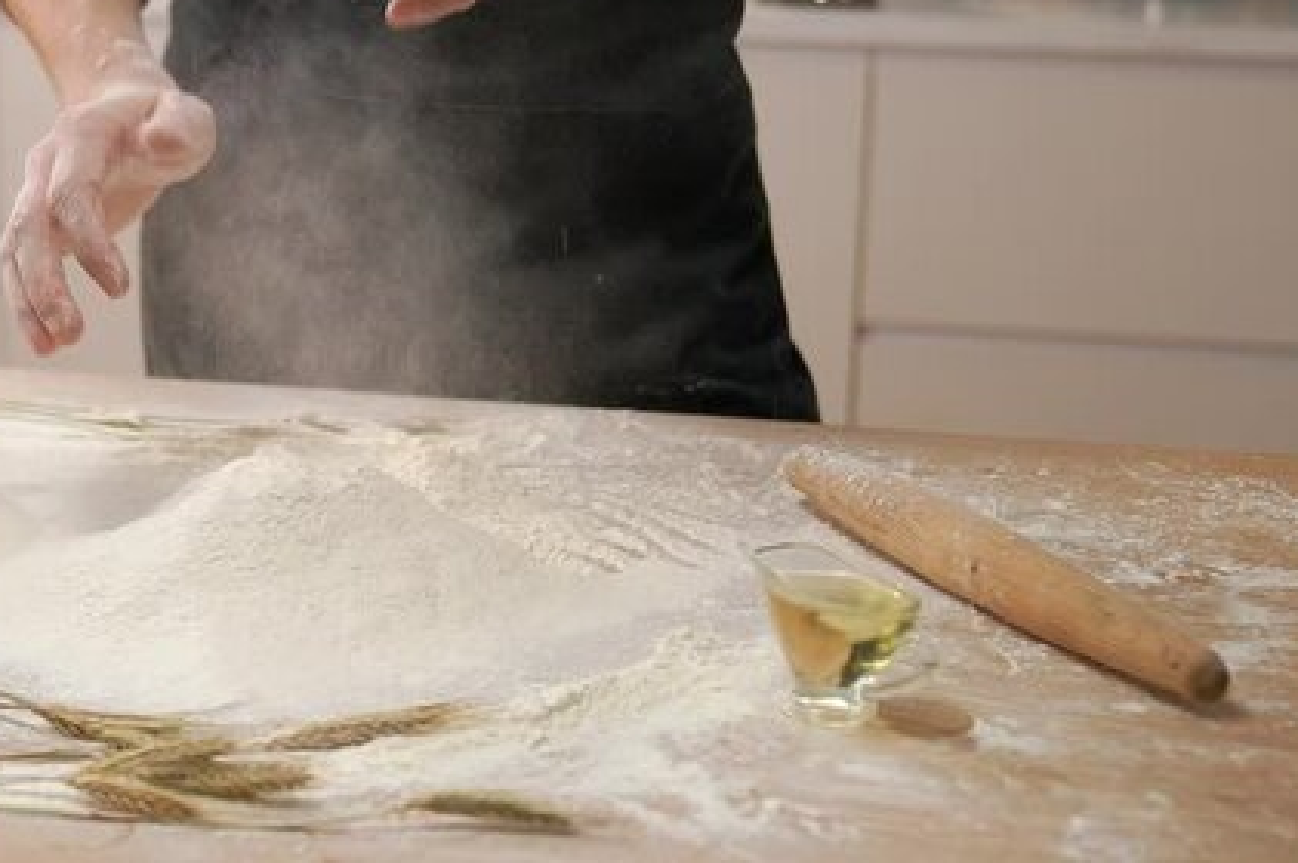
**In the real world, how wide is the wooden rolling pin? Tell me briefly.**
The wooden rolling pin is roughly 0.05 metres across.

